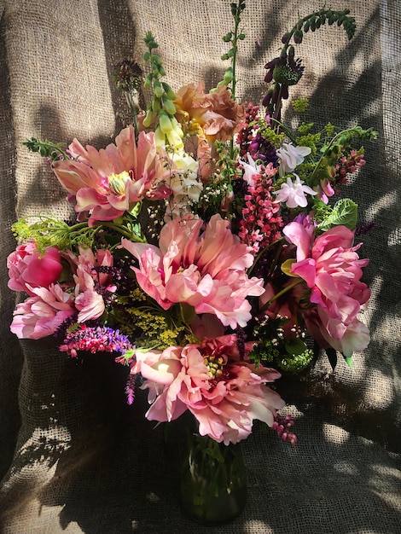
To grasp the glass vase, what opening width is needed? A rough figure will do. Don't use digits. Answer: Four inches.
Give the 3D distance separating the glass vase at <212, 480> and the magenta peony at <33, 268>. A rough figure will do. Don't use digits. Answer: Fifteen inches.
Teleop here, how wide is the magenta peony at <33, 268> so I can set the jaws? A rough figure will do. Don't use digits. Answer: Three inches.
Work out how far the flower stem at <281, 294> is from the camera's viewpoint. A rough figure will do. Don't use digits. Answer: Thirty-seven inches.
